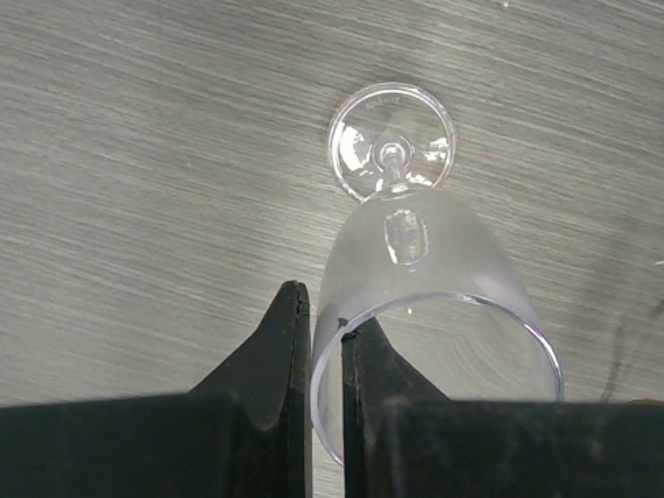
**Report the depth difference of the spot at [104, 382] with respect to the spot at [14, 108].
A. 29.2 cm
B. 14.2 cm
C. 59.7 cm
D. 7.0 cm**
D

**Report the depth difference of the spot at [293, 265] with respect to the spot at [436, 82].
A. 2.2 cm
B. 4.6 cm
C. 9.7 cm**
B

**How far is it from the spot at [436, 82] over to the spot at [14, 108]?
A. 23.1 cm
B. 43.6 cm**
A

**From where this photo was taken, how far away is the spot at [446, 167]?
A. 32.4 cm
B. 106.0 cm
C. 191.6 cm
D. 58.6 cm**
A

**depth of the spot at [586, 49]
A. 20.1 cm
B. 29.6 cm**
B

**the camera and the spot at [336, 146] more than 10 cm apart?
A. No
B. Yes**
B

